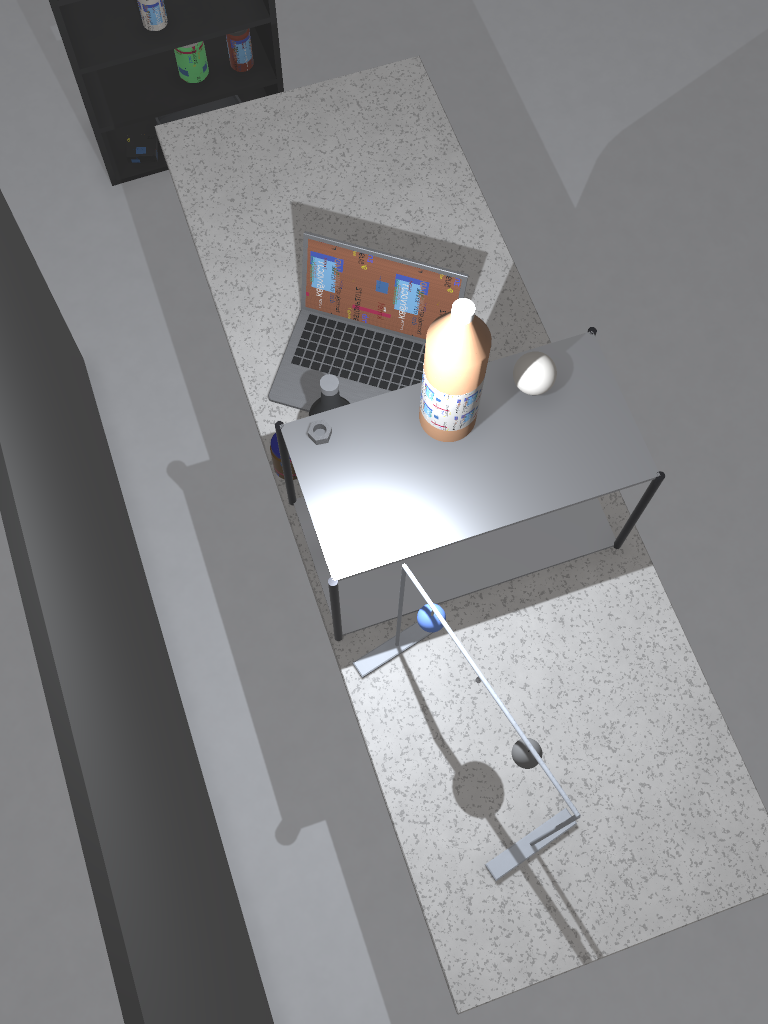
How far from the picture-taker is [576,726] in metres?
1.846

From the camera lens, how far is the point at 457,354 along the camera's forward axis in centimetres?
145.5

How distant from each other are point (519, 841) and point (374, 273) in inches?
39.71

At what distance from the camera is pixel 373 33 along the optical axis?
341.5 cm

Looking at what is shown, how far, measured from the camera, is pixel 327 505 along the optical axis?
1.645m

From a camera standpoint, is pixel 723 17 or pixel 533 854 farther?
pixel 723 17

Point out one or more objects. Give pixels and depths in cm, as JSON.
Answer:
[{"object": "laptop", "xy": [361, 321], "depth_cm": 209.7}, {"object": "nut", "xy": [320, 425], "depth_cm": 168.0}]

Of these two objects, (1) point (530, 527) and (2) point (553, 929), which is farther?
(1) point (530, 527)

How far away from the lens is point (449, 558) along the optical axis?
6.370 ft

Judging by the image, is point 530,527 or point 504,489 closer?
point 504,489

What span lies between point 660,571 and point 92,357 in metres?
1.603

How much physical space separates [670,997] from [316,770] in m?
0.928

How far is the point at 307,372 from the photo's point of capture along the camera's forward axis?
6.782 ft

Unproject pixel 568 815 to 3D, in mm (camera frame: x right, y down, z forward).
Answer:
(297, 488, 1782)

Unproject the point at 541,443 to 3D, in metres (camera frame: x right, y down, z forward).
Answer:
(0.240, -0.104, 1.686)

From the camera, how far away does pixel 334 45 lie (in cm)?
339.5

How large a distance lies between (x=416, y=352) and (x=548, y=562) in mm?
472

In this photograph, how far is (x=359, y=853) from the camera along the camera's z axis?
99.90 inches
